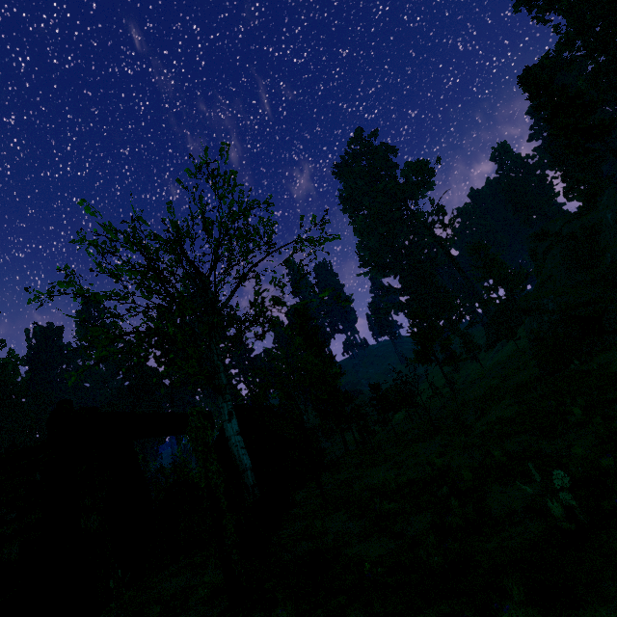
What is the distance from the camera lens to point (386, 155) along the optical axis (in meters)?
74.6

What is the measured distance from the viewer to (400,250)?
68.4 meters

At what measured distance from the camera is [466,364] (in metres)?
65.6

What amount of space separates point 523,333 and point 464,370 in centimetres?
1814

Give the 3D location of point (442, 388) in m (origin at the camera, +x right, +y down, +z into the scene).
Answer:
(24.94, 15.04, 57.62)

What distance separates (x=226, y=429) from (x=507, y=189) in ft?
276

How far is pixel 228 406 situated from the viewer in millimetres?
13453

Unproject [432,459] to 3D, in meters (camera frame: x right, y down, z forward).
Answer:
(4.58, 5.58, 11.41)

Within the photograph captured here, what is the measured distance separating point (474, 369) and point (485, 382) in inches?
1037

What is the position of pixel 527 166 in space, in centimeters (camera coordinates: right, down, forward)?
(5554, -3601, 7812)

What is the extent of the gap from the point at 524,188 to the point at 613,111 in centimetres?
2924

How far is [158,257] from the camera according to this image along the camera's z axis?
15188 millimetres

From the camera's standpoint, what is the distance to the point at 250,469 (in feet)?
41.0

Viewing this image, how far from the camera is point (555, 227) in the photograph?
3234 centimetres

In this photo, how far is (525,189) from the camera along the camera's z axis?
68062 mm

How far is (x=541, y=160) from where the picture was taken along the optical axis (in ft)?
247
